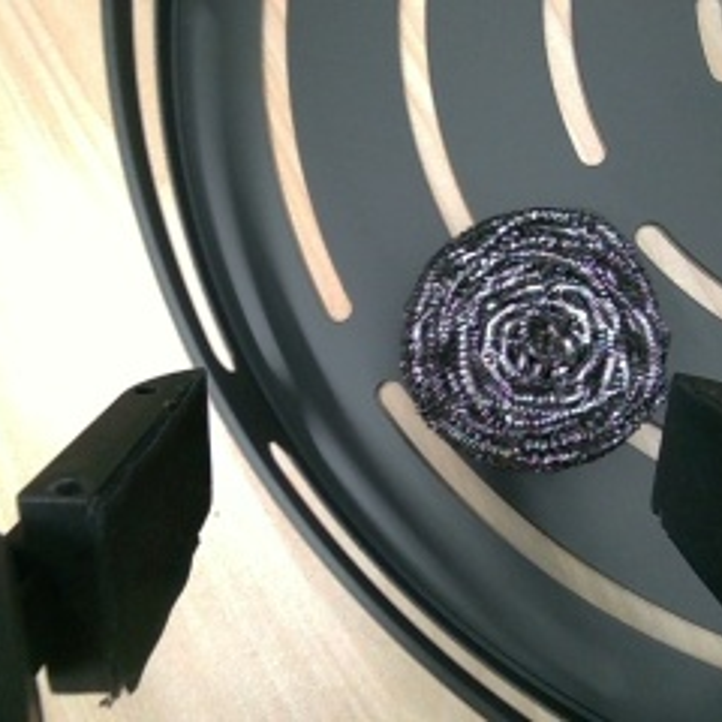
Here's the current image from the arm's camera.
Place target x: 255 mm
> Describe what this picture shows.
A round metal scourer sits in a dark, slotted round tray on a light wooden surface, with black gripper jaws at the left and right edges.
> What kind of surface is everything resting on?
A light wooden surface
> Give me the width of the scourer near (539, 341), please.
5.5 centimeters
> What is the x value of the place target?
255 mm
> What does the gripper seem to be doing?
Picking up or placing a scourer
